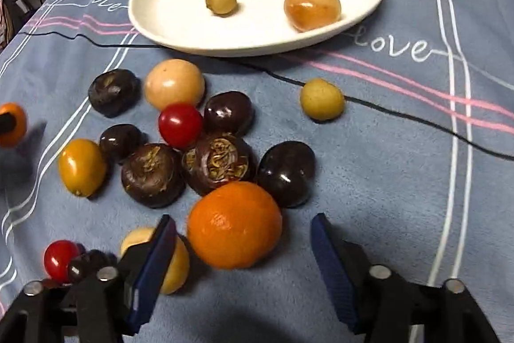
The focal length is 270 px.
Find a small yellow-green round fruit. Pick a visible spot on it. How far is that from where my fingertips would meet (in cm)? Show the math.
Where the fingertips would meet: at (247, 225), depth ≈ 12.9 cm
Small yellow-green round fruit: at (322, 99), depth ≈ 15.9 cm
Ahead = object depth - fingertip depth = 15.9 - 12.9 = 3.0 cm
Right of the fingertips ≈ 4.5 cm
Down from the fingertips ≈ -6.7 cm
Distance = √(ahead² + right² + down²) = √(3.0² + 4.5² + (-6.7)²) = 8.6 cm
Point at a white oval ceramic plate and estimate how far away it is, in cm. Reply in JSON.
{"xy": [169, 11], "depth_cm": 25.1}
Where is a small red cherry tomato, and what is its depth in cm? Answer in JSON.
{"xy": [60, 260], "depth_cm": 13.9}
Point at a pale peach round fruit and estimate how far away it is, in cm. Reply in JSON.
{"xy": [174, 83], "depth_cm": 18.1}
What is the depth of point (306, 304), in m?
0.123
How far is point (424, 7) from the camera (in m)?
0.193
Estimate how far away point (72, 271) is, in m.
0.132
